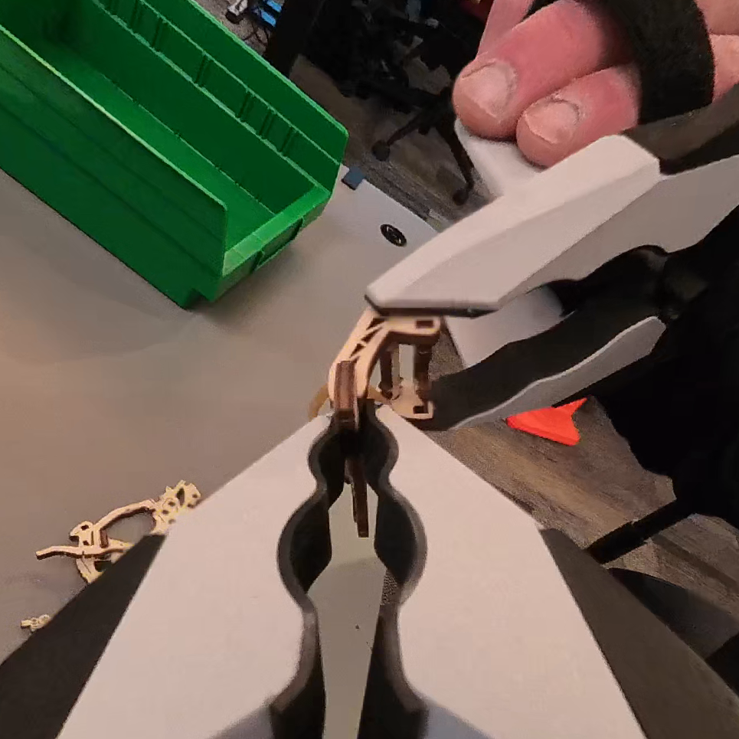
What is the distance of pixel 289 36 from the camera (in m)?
1.802

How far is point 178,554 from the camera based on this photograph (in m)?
0.086

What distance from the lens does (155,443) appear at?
1.272 ft

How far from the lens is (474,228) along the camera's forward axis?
137mm

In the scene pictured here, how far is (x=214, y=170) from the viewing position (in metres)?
0.620

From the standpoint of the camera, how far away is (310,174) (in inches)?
23.80

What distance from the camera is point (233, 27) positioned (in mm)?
2605

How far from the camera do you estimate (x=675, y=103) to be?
16.2cm

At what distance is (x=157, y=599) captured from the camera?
0.078 meters
